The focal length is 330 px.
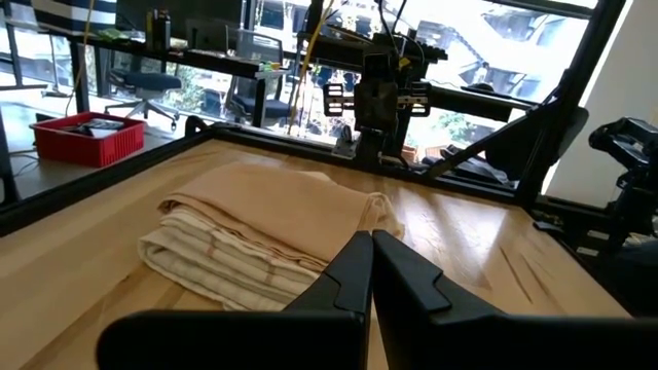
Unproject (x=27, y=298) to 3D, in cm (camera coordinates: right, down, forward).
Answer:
(-25.4, 9.2, 27.5)

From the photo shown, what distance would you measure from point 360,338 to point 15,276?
1.278ft

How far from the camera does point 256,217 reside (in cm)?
35.5

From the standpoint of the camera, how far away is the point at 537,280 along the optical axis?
451 millimetres

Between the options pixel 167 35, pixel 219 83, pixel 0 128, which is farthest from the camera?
pixel 219 83

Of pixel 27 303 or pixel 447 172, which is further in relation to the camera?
pixel 447 172

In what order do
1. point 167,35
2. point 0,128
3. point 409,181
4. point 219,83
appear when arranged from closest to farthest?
point 409,181
point 0,128
point 167,35
point 219,83

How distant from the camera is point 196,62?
202.8 cm

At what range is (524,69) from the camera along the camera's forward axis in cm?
316.3

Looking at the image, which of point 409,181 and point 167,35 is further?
point 167,35

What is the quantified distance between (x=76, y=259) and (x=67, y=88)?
13.071 feet

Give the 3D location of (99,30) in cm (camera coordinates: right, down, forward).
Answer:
(-145.7, -99.0, 206.1)

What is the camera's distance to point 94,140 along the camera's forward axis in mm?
2130

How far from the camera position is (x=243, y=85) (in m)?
2.71

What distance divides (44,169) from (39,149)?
9.35 inches

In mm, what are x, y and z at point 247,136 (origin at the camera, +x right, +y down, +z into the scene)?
(-206, -127, 810)

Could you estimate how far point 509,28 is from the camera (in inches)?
119.48

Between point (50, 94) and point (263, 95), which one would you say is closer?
point (263, 95)

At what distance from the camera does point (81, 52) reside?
2324 mm

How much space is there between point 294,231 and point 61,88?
13.550 feet

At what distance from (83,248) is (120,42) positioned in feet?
7.21

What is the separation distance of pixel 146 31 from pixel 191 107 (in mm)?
1383

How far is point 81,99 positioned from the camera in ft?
8.38
